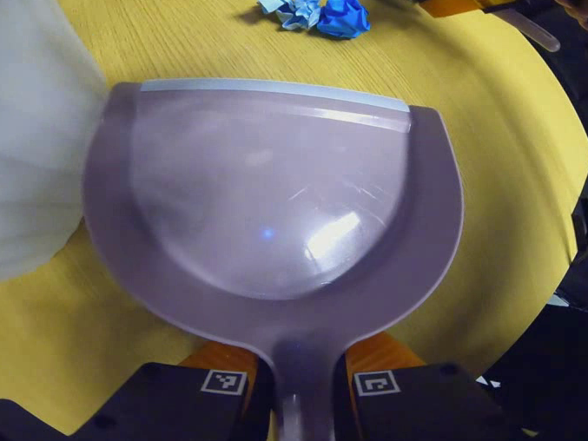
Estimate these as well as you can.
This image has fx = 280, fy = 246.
Seen from the camera, the dustpan seen at (274, 192) lies at a depth of 14.6 centimeters.
By my estimate, point (411, 178) is 15.5 centimeters from the camera.
From where the picture was taken, point (201, 383) is about 7.0 centimeters away.
Point (200, 169) sits 13.8 centimeters from the camera.
